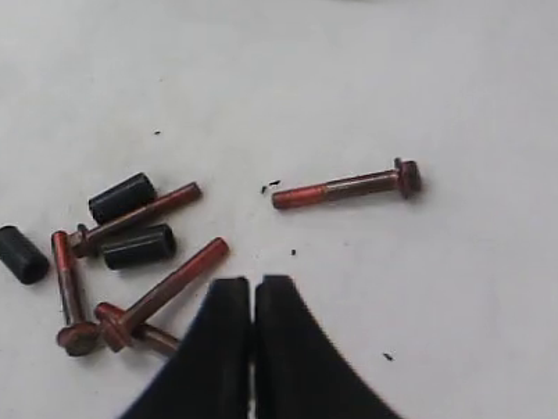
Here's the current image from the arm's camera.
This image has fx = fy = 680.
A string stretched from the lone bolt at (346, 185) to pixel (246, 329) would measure 232 millimetres.
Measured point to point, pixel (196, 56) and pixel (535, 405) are 268 millimetres apart.
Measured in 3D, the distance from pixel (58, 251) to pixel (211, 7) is 187 millimetres.
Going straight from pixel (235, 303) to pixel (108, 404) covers 235 millimetres.
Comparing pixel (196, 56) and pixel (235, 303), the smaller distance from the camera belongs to pixel (235, 303).
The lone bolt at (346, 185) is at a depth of 336 millimetres.
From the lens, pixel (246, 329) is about 109 millimetres away.
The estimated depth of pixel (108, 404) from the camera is 324 millimetres.
